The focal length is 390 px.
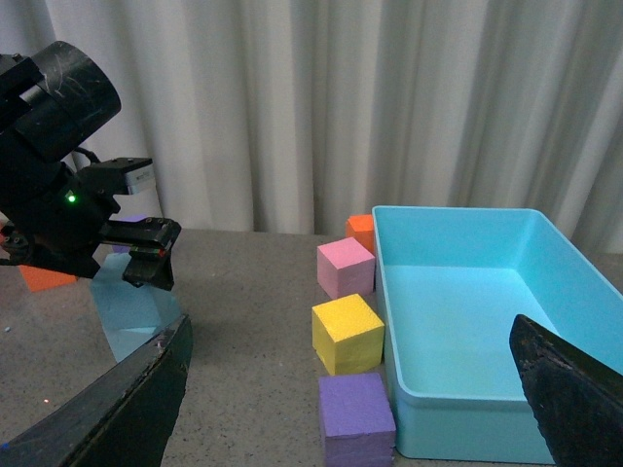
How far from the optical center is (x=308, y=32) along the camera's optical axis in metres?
0.557

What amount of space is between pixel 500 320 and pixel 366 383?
0.253 meters

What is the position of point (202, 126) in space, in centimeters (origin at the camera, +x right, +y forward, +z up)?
(-17.2, 60.8, 17.5)

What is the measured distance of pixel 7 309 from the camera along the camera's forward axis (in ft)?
1.721

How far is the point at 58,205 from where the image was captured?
0.296 meters

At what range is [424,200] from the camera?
690 mm

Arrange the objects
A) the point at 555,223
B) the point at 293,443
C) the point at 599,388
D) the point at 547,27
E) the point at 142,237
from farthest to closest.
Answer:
the point at 555,223 → the point at 547,27 → the point at 293,443 → the point at 142,237 → the point at 599,388

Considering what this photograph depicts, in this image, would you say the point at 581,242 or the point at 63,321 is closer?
the point at 63,321

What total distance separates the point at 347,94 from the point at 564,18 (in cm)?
30.4

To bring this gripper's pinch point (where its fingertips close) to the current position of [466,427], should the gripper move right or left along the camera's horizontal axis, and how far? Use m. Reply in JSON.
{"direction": "right", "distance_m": 0.115}

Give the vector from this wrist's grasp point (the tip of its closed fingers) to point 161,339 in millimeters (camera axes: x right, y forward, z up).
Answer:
(-41, -15, 0)

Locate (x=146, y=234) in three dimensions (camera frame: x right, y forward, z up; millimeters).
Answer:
(-141, 328, 3)

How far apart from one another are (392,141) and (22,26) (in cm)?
59.1

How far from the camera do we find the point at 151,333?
0.402 m

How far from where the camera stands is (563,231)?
2.178 feet

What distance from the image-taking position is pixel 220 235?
0.701 m

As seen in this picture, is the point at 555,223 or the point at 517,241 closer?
the point at 517,241

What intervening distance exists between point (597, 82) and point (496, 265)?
1.001 ft

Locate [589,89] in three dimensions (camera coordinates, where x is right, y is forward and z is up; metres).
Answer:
(0.418, 0.578, 0.225)

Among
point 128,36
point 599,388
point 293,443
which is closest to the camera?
point 599,388

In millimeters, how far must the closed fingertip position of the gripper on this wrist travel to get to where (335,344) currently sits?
303

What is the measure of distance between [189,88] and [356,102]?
0.257 m

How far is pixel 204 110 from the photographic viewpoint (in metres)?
0.595

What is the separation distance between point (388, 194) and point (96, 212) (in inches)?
20.41

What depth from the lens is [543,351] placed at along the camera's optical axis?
86 mm

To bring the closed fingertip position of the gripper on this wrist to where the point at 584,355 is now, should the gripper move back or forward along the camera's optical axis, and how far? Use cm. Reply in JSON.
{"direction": "back", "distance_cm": 1.8}

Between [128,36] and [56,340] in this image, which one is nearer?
[56,340]
